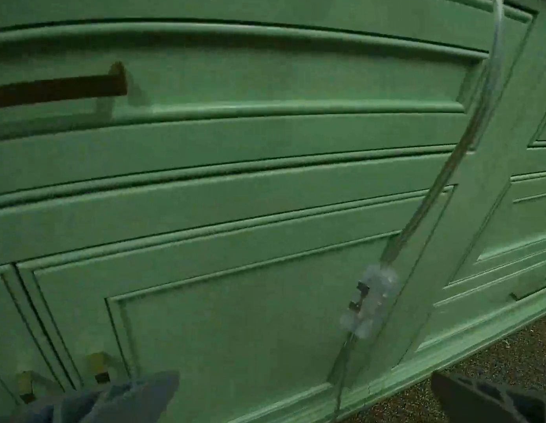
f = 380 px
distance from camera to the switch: 27.2 cm
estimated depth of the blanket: No blanket in this image
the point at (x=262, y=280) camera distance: 35.9 cm
